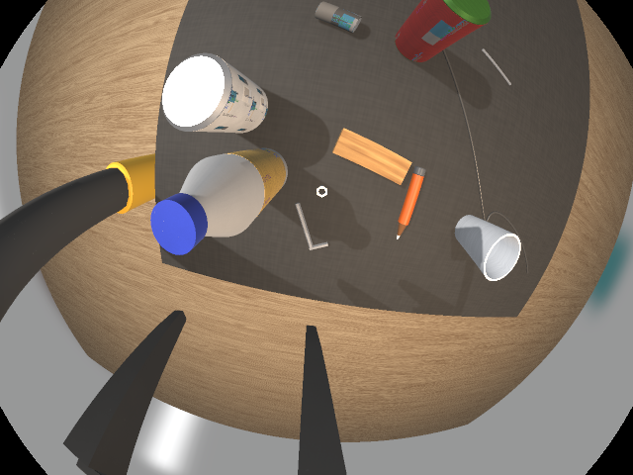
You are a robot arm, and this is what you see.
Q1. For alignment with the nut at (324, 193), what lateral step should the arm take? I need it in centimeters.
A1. right 5.6 centimeters

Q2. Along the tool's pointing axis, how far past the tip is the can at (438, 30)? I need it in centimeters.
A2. 9.2 centimeters

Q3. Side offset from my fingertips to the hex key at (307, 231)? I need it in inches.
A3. right 1.3 inches

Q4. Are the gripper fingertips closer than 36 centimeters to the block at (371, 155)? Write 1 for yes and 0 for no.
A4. 1

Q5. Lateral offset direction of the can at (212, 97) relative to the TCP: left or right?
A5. left

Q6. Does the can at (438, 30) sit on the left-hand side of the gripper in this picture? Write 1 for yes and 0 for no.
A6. 0

